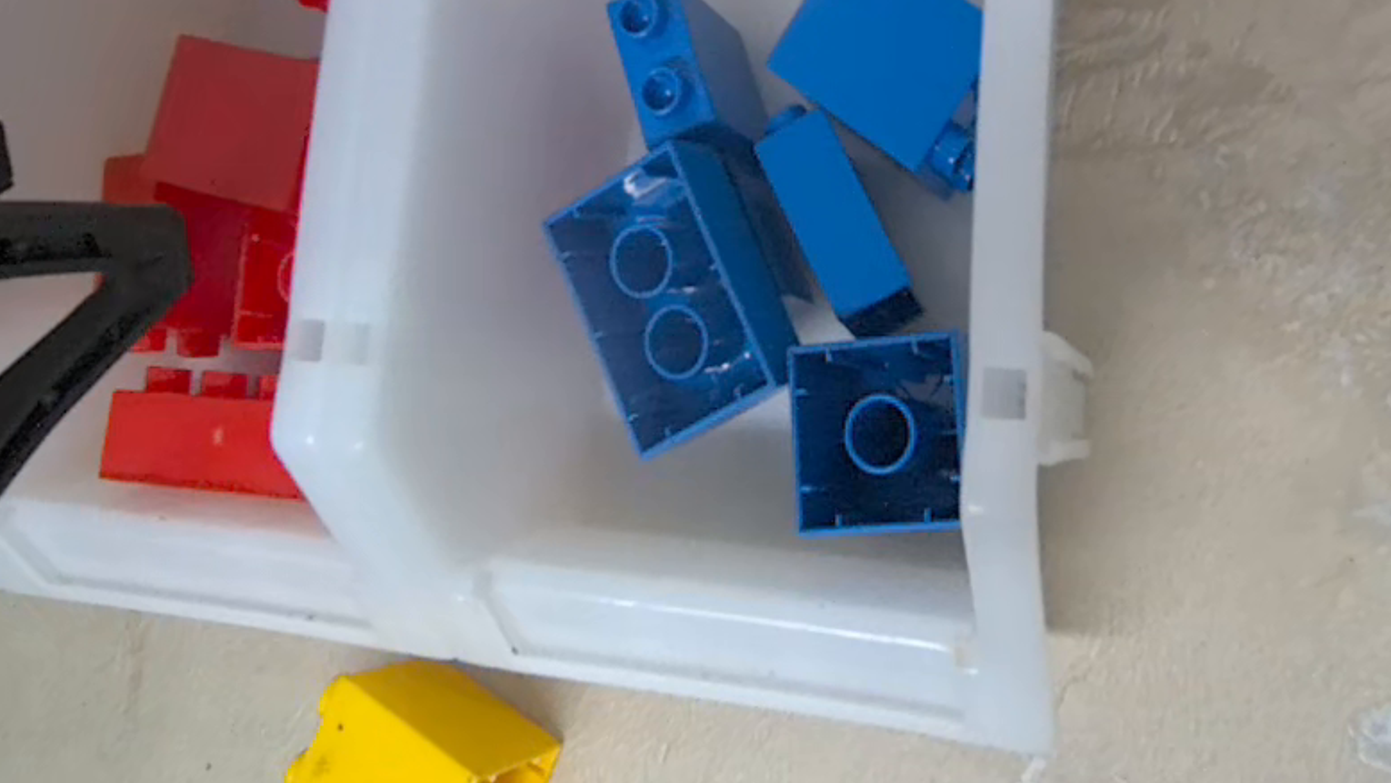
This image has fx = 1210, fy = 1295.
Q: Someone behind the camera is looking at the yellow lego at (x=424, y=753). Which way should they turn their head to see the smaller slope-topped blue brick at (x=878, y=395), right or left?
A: Right.
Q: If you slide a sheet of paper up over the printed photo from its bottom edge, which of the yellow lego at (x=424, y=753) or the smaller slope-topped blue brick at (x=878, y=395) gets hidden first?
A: The yellow lego.
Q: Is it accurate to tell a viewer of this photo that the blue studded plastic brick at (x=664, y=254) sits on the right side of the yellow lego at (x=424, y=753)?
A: Yes.
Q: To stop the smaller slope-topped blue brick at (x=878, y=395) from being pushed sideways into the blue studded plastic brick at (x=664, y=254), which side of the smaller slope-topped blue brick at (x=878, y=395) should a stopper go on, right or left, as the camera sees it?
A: Left.
